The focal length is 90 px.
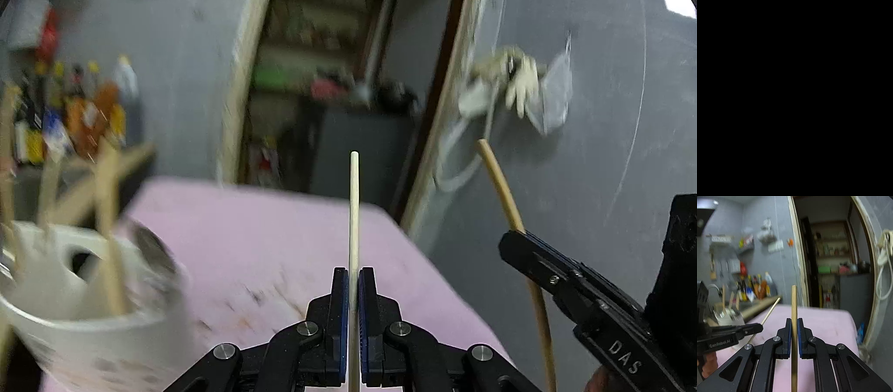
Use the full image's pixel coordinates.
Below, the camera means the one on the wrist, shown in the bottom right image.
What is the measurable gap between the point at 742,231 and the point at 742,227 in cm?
9.3

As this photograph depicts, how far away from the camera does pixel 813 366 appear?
17.0 centimetres

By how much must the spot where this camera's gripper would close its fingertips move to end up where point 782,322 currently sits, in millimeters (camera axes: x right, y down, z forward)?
(-53, 89, 280)

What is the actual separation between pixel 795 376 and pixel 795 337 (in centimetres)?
5.2

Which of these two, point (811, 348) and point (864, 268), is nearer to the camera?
point (811, 348)

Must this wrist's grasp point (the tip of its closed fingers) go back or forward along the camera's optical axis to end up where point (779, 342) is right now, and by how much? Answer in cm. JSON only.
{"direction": "back", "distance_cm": 5.6}

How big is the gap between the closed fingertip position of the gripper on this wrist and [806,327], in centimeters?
24.9

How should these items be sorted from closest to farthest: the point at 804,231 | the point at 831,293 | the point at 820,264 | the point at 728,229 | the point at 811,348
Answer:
the point at 811,348
the point at 728,229
the point at 804,231
the point at 831,293
the point at 820,264

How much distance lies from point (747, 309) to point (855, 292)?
1176 millimetres

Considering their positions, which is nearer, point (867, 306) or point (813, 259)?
point (867, 306)

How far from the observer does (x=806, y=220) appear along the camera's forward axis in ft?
4.341

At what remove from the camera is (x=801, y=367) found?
0.568ft

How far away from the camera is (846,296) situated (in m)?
1.034

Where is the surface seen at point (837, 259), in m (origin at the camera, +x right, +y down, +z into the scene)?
(0.934, -0.764, 1.789)

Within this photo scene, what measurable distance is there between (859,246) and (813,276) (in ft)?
3.475

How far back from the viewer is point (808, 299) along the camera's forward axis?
906mm

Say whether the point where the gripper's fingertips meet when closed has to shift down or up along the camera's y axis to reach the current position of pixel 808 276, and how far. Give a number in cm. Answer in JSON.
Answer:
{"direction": "up", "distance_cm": 21.9}

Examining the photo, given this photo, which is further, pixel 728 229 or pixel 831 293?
pixel 831 293

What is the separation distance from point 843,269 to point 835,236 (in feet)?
2.754

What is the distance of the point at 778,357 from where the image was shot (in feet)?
0.208

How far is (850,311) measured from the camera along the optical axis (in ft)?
3.491

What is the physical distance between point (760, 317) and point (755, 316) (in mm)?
169

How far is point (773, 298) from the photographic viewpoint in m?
0.862

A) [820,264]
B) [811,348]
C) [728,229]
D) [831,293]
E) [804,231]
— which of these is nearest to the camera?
[811,348]

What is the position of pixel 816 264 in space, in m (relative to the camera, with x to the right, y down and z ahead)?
(0.369, -0.506, 1.508)

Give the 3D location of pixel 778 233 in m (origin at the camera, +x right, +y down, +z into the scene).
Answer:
(-0.167, -0.610, 0.786)

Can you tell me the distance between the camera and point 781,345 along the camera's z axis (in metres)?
0.071
